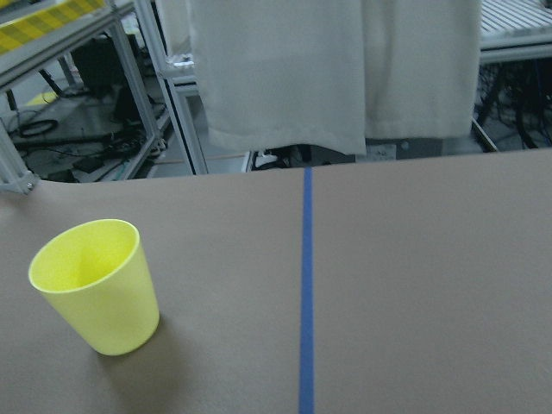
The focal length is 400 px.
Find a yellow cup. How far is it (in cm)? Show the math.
Position in the image: (90, 272)
Endpoints: (62, 233), (154, 330)
Span in the image = sqrt((154 - 62)^2 + (330 - 233)^2) = 134 px
Physical span ≈ 10.2 cm
Distance from the camera = focal length * physical span / span in the image = 400 * 10.2 / 134 = 30.4 cm
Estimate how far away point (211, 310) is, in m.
0.33
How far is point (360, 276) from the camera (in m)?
0.33
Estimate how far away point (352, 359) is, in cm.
27.4
